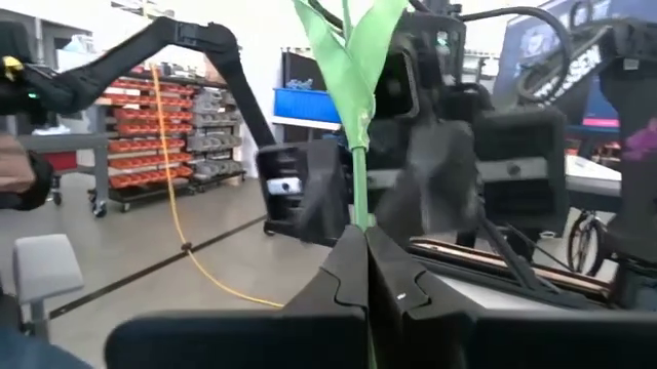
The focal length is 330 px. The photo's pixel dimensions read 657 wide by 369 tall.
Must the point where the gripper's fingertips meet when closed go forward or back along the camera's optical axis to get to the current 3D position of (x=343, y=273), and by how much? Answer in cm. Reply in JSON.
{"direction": "back", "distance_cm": 3.7}

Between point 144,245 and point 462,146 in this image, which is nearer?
point 462,146

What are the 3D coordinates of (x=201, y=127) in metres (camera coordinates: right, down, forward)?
(-1.441, -0.659, 3.629)

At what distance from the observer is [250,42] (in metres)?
3.728

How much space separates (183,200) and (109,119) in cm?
94.6

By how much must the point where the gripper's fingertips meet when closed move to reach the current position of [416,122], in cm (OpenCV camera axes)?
(4.1, -5.8, 9.4)

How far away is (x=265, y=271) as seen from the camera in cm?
208.6

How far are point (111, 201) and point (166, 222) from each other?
0.672 m

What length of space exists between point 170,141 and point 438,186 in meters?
3.658

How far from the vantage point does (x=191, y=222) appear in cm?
272.0

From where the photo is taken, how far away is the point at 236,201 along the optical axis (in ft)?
11.167

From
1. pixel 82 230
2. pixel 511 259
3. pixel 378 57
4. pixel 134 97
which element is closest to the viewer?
pixel 378 57

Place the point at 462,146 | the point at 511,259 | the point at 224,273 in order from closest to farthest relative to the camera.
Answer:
the point at 462,146 < the point at 511,259 < the point at 224,273

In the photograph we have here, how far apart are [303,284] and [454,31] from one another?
189.4 cm

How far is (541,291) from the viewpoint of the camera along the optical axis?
511 millimetres

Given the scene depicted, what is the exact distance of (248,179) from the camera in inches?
168.31

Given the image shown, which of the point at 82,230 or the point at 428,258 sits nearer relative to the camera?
the point at 428,258

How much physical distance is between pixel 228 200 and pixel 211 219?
0.561 metres

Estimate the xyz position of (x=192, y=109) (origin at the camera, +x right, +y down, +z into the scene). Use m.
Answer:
(-1.508, -0.843, 3.544)

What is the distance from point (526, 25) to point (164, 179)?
326.7cm

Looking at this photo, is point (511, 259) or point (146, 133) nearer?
point (511, 259)

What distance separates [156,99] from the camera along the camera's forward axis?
3112 millimetres

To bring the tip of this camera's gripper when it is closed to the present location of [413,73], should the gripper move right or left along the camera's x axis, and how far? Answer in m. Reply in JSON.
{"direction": "right", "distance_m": 0.038}

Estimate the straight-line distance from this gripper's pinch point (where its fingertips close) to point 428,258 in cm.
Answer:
52.9

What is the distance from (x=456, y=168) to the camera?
0.159 m

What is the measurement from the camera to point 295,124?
2290 millimetres

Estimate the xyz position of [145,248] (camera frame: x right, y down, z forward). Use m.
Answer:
(-1.266, 0.413, 2.220)
